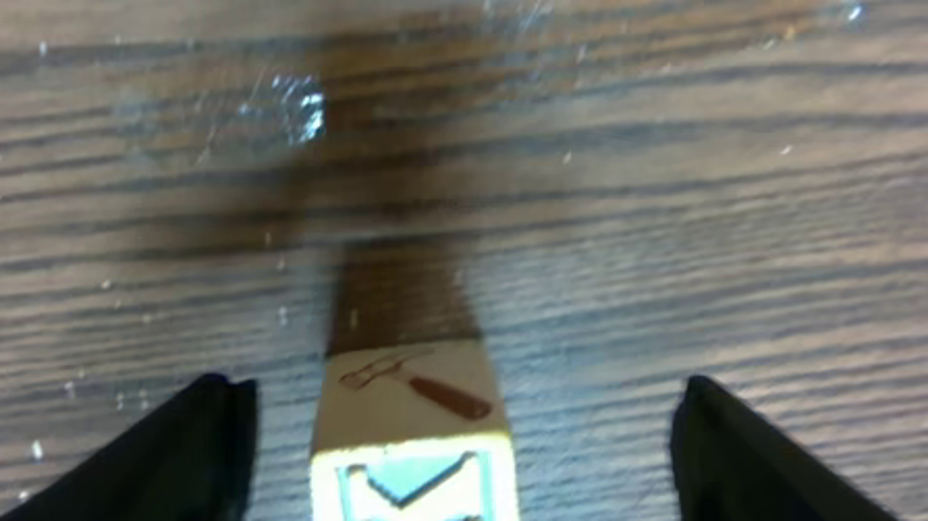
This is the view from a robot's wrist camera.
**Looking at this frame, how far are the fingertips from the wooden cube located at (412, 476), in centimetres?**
1.0cm

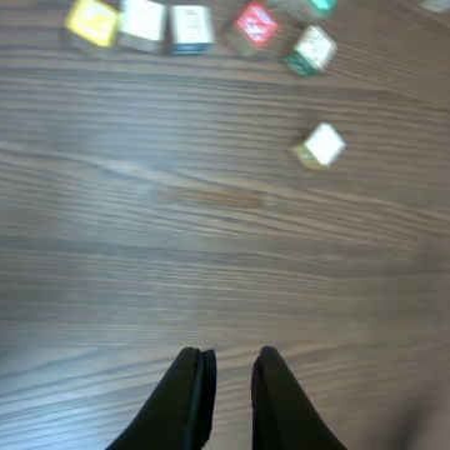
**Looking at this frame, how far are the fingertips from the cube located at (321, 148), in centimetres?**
32.6cm

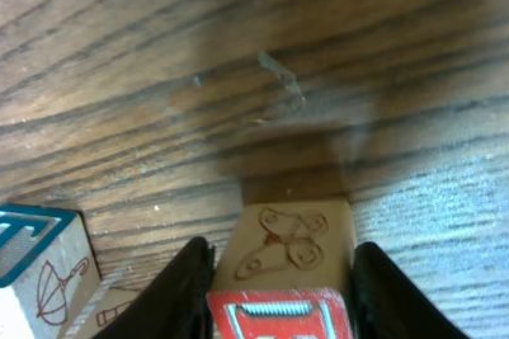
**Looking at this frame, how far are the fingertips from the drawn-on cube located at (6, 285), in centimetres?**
7.2cm

